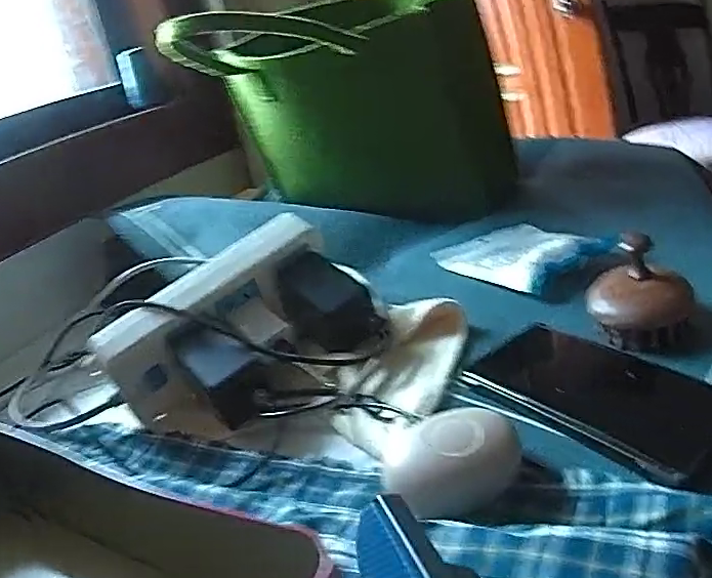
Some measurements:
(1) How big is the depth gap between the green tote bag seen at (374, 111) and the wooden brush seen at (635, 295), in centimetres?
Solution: From the camera, the green tote bag seen at (374, 111) is more distant than the wooden brush seen at (635, 295) by 26 centimetres.
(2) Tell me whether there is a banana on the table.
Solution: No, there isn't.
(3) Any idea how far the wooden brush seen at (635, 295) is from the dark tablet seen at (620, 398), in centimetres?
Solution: distance from the wooden brush seen at (635, 295) to the dark tablet seen at (620, 398) is roughly 8 centimetres
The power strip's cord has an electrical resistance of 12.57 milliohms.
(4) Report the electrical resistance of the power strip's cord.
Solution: 12.57 milliohms
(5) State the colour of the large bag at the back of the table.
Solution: The bag is green.
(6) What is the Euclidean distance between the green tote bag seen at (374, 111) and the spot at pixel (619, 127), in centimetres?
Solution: From the green tote bag seen at (374, 111) to the spot at pixel (619, 127) it is 156 centimetres.
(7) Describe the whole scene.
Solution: A cluttered table near a window holds a large bag, a power strip with black adapters and tangled cables, a dark flat-screened device and a round wooden object with a knob. A pale rounded object and checked blue cloth are in the foreground. An orange door and a dark chair can be seen in the background.
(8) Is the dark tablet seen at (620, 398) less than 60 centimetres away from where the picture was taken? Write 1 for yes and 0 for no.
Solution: 1
